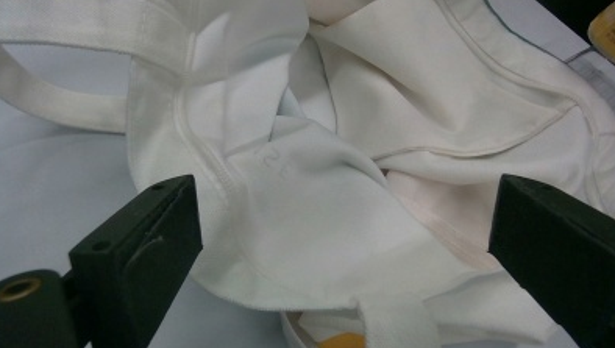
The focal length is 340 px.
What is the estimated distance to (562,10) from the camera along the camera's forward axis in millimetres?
482

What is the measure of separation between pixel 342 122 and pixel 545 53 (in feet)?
0.498

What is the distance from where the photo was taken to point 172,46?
0.155 meters

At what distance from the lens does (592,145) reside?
19.3cm

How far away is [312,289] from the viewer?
153 mm

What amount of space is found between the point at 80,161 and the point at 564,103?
0.964 feet

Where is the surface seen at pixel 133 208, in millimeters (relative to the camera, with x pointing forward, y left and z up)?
(76, 39, -8)

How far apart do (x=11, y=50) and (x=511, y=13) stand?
0.521m

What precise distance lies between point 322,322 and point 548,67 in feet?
0.729

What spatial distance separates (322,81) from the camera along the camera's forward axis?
27.6 cm

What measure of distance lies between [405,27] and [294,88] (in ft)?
0.299

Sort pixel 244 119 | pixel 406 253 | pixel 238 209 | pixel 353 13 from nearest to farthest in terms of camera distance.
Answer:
pixel 238 209 < pixel 406 253 < pixel 244 119 < pixel 353 13

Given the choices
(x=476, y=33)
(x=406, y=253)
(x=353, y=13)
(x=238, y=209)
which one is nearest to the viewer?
(x=238, y=209)

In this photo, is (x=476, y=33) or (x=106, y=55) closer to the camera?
(x=106, y=55)

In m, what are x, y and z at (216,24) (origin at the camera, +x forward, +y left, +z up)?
(0.174, 0.047, 0.077)

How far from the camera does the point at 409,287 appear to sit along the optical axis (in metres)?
0.162

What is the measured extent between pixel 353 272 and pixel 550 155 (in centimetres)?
13.3

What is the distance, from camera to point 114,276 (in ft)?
0.200

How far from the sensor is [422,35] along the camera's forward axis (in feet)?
0.777

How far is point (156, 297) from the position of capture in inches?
2.89

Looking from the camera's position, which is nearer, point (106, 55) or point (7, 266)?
point (7, 266)

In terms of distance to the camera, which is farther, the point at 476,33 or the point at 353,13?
the point at 476,33

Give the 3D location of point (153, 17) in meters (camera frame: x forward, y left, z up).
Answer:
(0.144, 0.066, 0.067)
